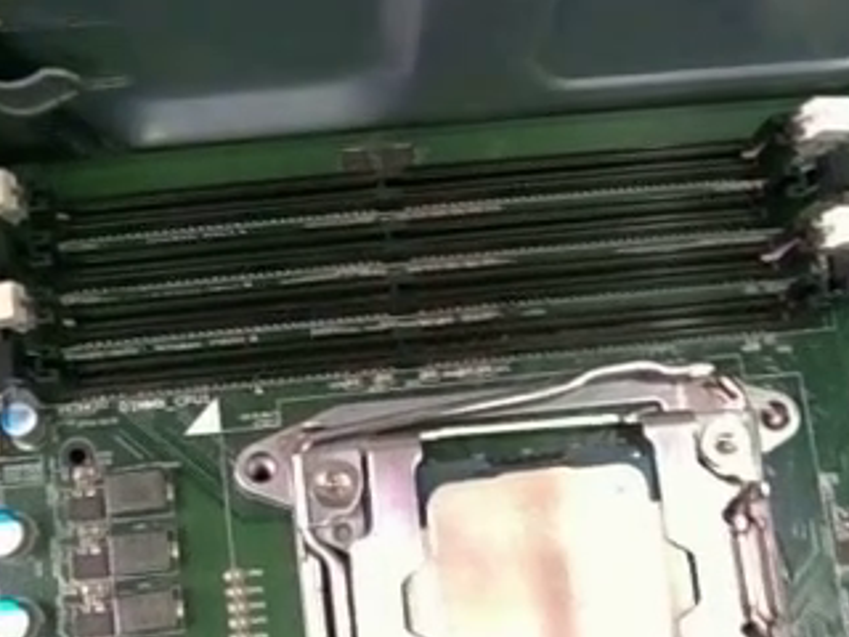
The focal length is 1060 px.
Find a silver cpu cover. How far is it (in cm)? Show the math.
Pixel: (534, 601)
Endpoints: (309, 635), (779, 566)
Size in pixels = √((779 - 309)² + (635 - 566)²) = 475 px
True size ≈ 8.3 cm
Depth = focal length · true size / size in pixels = 1060 · 8.3 / 475 = 18.5 cm
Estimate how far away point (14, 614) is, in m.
0.174
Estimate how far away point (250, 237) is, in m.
0.192
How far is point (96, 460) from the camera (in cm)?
18.7
